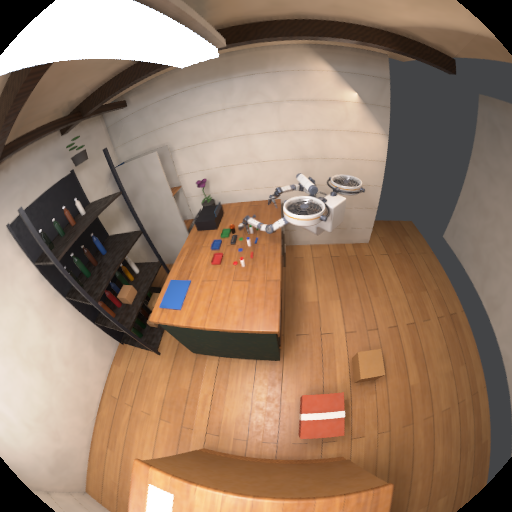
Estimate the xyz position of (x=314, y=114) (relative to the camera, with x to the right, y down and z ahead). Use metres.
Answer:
(0.643, -1.556, 1.696)

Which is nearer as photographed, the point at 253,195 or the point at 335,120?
the point at 335,120

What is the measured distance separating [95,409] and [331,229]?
3.46m

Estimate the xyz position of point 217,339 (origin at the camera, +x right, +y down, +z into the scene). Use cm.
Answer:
(-32.5, 70.4, 152.8)

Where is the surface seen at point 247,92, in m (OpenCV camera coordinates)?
(-0.092, -1.761, 1.594)

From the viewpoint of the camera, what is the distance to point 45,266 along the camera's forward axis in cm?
113.0

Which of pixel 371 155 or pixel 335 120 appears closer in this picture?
pixel 335 120

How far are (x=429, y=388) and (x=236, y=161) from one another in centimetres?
350.6

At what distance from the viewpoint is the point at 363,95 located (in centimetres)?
140.9

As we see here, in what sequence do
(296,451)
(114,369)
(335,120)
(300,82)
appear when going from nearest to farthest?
(296,451), (300,82), (335,120), (114,369)

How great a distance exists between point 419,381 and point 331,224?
198.6cm

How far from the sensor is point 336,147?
1930mm

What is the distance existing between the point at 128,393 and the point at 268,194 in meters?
3.17

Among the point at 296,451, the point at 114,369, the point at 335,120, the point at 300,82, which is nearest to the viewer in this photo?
the point at 296,451

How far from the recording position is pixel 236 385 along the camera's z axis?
5.583 ft

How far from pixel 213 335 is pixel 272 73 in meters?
2.60

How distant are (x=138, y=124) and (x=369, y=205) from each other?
3.35 metres

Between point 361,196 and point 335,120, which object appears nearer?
point 335,120

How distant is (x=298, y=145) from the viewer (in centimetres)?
198.9

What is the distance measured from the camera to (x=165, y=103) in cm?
166.7

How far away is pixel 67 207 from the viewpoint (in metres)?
1.39

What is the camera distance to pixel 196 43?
473 millimetres

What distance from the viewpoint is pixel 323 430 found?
105.1cm
